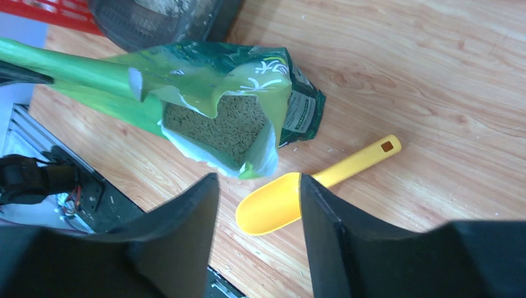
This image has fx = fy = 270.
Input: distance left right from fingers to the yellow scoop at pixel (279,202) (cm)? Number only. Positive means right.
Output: +3.1
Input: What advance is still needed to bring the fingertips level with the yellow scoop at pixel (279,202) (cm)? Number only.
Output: 9.0
